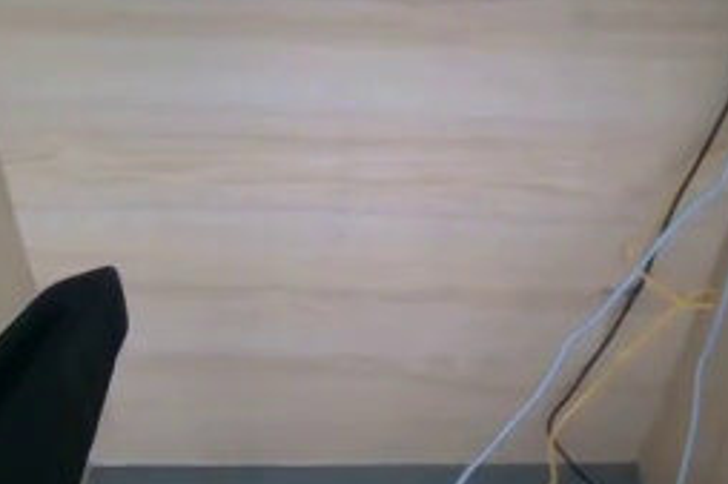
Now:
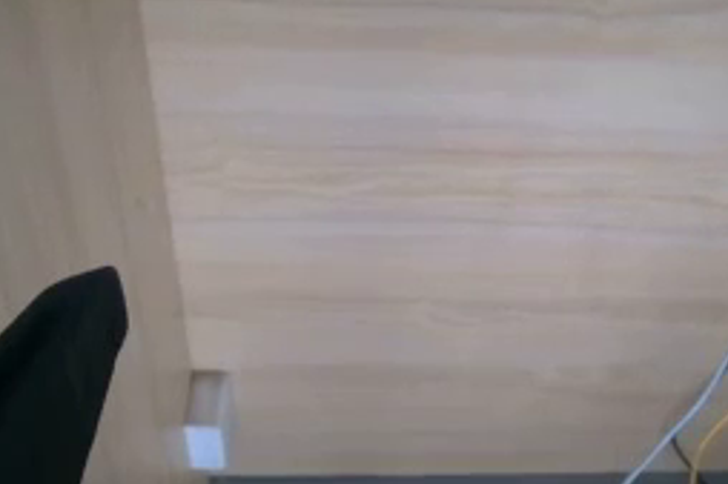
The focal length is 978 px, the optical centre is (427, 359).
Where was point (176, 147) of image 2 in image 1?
[6, 132]
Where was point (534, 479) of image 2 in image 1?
[415, 470]
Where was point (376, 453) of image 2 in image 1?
[255, 443]
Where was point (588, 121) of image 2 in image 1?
[416, 108]
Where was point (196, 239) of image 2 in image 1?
[40, 224]
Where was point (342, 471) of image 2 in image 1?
[223, 460]
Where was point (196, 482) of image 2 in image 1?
hidden
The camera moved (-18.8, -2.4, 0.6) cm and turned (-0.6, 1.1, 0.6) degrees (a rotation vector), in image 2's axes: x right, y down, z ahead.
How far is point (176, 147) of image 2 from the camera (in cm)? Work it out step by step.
Match in image 1: (6, 132)
Lens distortion: small
Without the rotation = (6, 132) rotated by (0.6, -1.1, -0.6) degrees = (-20, 124)
Shift in x = -20 - 176 = -196 px
Pixels from centre = -20 - 427 = -447 px
Depth = (focal length · move right - pixels from centre · move ahead) / shift = (978 · (-18.8) - (-447) · 0.6) / (-196) = (-18386.4 - (-268.2)) / (-196) = -18118.2 / (-196) = 92.4 cm
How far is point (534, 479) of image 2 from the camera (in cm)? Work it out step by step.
Match in image 1: (415, 470)
Lens distortion: small
Without the rotation = (415, 470) rotated by (0.6, -1.1, -0.6) degrees = (397, 460)
Shift in x = 397 - 534 = -137 px
Pixels from centre = 397 - 427 = -30 px
Depth = (focal length · move right - pixels from centre · move ahead) / shift = (978 · (-18.8) - (-30) · 0.6) / (-137) = (-18386.4 - (-18)) / (-137) = -18368.4 / (-137) = 134.1 cm
